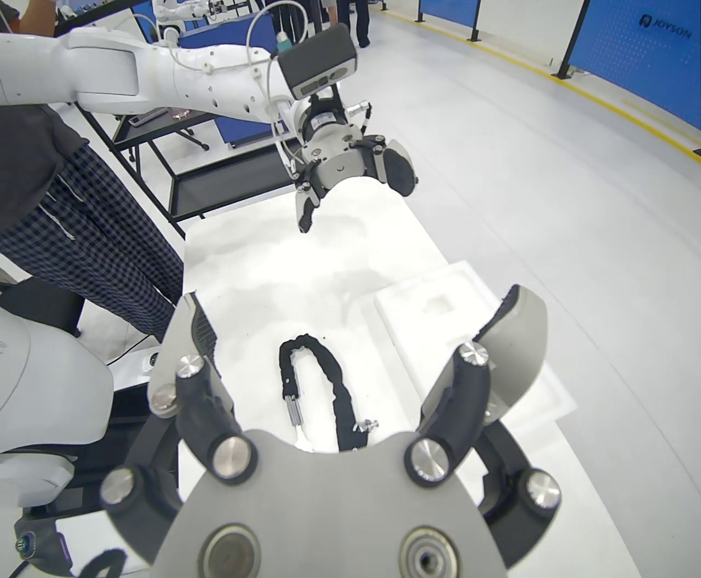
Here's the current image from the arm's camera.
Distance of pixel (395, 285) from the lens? 51 cm.
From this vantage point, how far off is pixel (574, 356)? 97 cm.
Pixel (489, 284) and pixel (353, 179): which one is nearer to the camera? Pixel (353, 179).
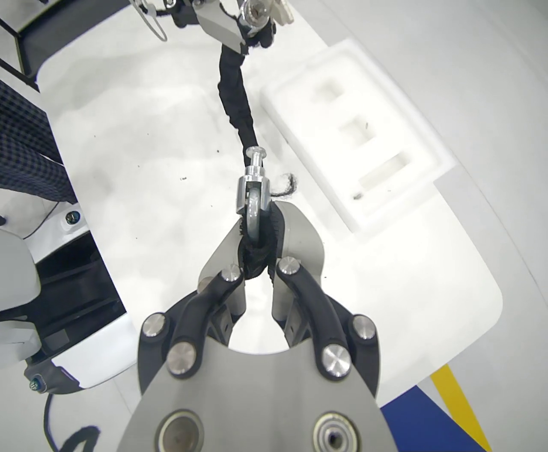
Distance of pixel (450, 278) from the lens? 35 cm.
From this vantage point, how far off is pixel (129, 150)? 40 cm.
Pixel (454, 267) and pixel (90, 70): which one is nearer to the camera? Pixel (454, 267).
